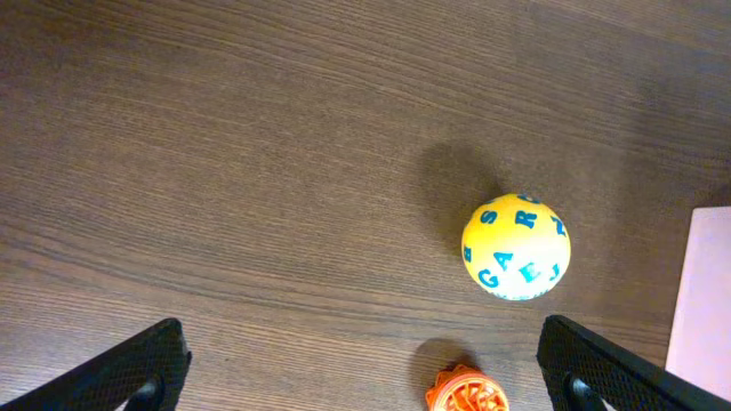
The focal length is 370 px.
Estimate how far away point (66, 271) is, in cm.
23.6
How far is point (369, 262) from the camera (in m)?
0.26
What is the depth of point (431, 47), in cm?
27.8
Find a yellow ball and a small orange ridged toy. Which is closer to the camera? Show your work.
Yellow ball: pixel (516, 243), depth ~ 21.1 cm
Small orange ridged toy: pixel (465, 392), depth ~ 24.1 cm
Comparison: 21.1 < 24.1
Closer to the camera: yellow ball
